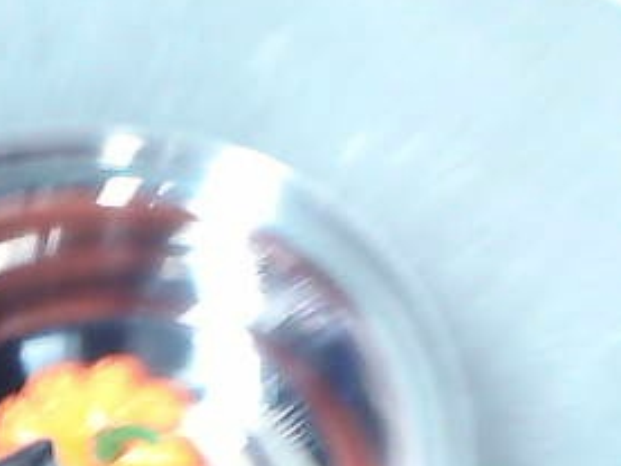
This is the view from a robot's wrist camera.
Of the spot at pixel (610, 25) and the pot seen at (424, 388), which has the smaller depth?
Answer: the pot seen at (424, 388)
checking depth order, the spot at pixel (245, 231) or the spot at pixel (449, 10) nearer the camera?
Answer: the spot at pixel (245, 231)
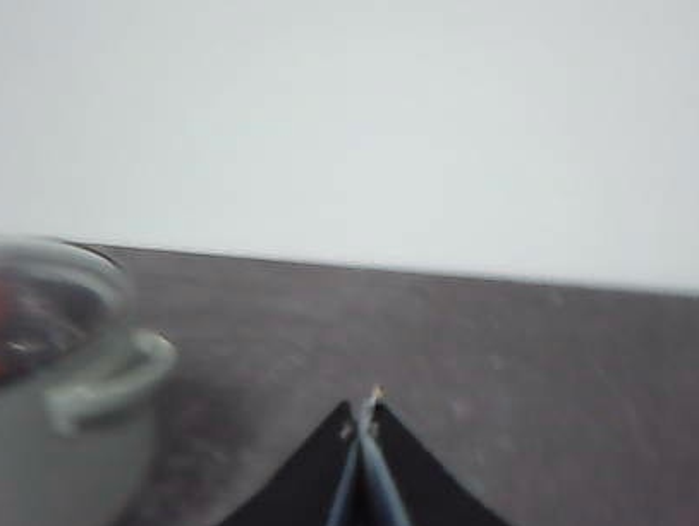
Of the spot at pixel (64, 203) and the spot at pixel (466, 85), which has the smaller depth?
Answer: the spot at pixel (466, 85)
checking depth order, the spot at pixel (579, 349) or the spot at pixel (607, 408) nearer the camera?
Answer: the spot at pixel (607, 408)
